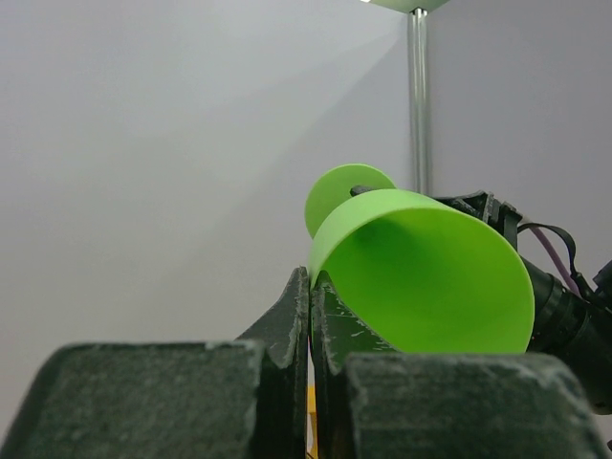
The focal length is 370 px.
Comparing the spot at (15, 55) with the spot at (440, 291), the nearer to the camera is the spot at (440, 291).
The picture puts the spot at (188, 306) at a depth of 25.7 inches.
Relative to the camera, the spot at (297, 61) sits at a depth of 29.6 inches.
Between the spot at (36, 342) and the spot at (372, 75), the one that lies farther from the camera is the spot at (372, 75).
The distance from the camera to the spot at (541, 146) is 27.1 inches.
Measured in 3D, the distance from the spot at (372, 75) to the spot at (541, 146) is 15.3 inches.
